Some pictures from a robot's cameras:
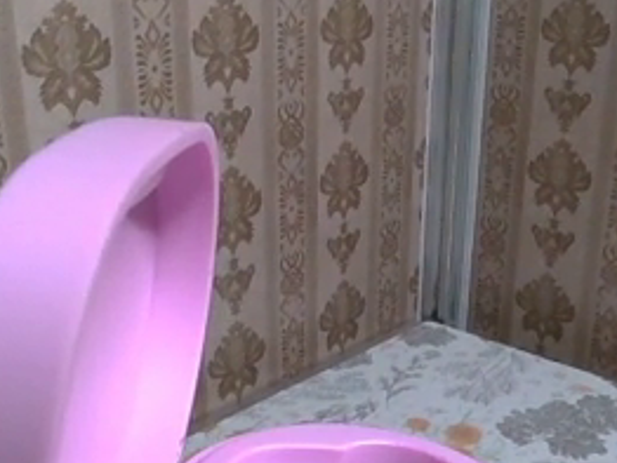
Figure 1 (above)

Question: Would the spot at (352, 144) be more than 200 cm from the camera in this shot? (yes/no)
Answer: No.

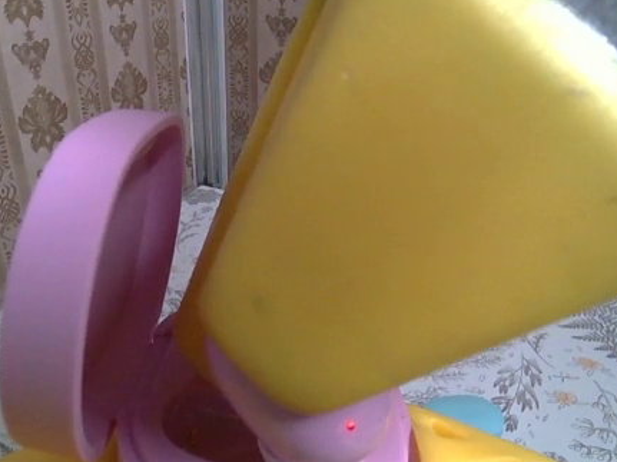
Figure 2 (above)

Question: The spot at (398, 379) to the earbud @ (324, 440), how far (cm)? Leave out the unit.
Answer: 1.1

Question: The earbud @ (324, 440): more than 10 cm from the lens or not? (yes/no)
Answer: No.

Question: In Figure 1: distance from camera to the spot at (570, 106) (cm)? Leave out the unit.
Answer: 86.7

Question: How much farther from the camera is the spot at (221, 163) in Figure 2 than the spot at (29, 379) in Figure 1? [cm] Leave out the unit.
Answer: 82.2

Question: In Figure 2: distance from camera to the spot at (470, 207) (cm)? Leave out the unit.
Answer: 4.0

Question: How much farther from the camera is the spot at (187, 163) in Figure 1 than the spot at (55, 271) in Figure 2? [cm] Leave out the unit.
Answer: 3.9

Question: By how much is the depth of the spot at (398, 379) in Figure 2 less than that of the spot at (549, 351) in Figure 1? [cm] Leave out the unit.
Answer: 89.0

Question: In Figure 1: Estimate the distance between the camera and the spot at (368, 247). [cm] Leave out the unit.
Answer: 91.5

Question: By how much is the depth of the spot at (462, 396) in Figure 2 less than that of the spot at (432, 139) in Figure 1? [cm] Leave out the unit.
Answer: 50.8

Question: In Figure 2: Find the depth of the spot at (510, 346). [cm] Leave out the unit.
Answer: 53.3

